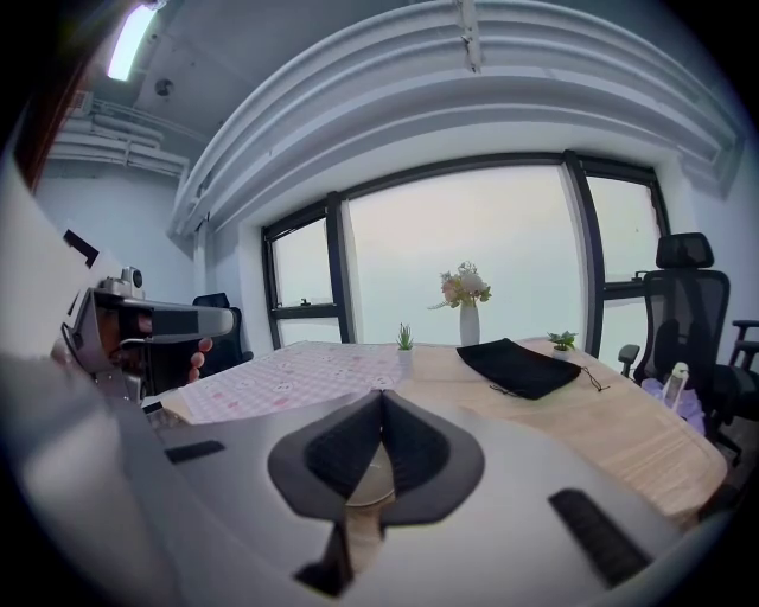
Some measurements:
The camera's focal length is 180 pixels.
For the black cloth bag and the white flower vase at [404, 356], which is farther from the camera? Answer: The white flower vase.
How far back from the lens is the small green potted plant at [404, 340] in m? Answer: 0.628 m.
